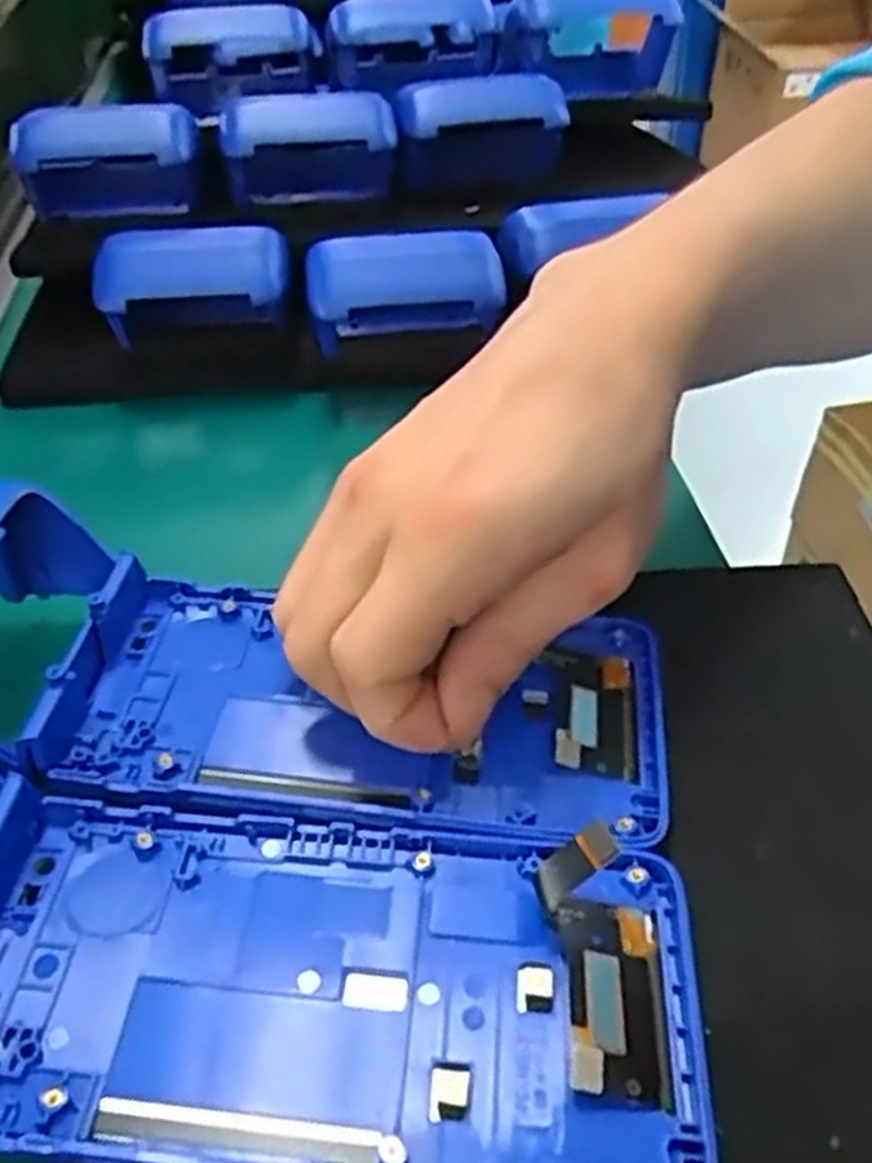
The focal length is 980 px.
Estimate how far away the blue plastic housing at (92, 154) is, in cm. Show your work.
Endpoints: (9, 160), (199, 152)
Actual size: about 8.7 cm
Size in the image = sqrt((199 - 9)^2 + (160 - 152)^2) = 190 px
Distance = focal length * actual size / size in the image = 980 * 8.7 / 190 = 44.9 cm
